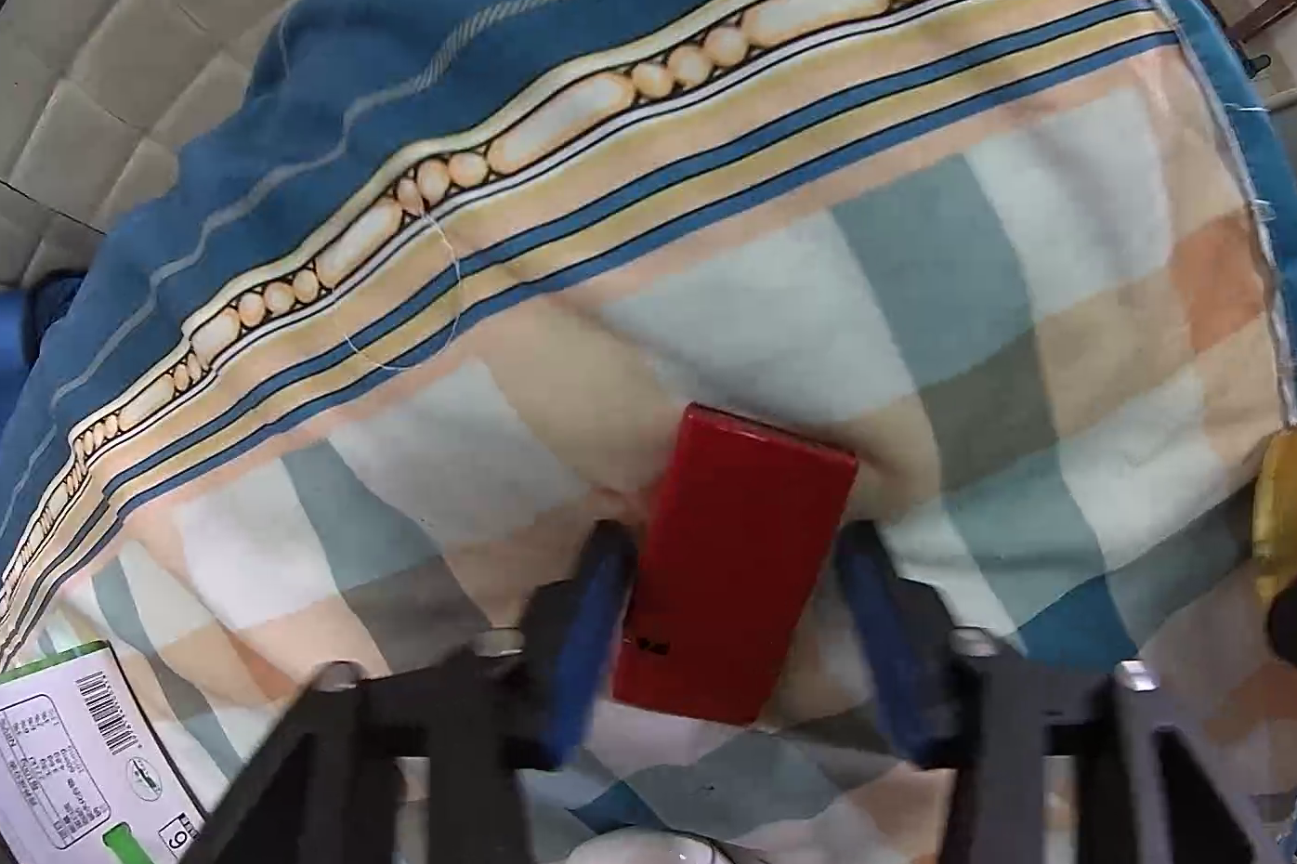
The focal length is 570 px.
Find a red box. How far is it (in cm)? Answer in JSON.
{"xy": [751, 504], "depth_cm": 10.1}
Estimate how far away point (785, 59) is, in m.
0.09
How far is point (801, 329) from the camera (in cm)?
9.7
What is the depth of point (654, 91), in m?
0.09
